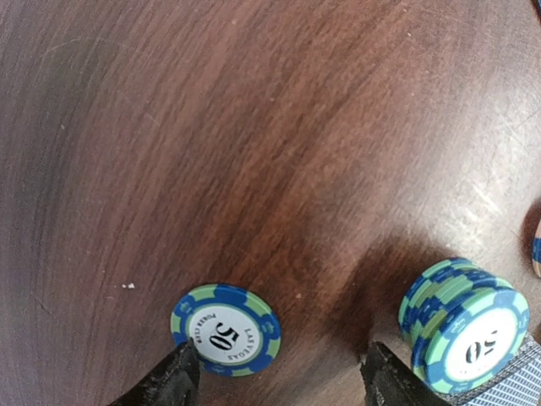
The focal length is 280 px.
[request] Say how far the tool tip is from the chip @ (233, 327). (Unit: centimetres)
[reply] About 2.1 cm
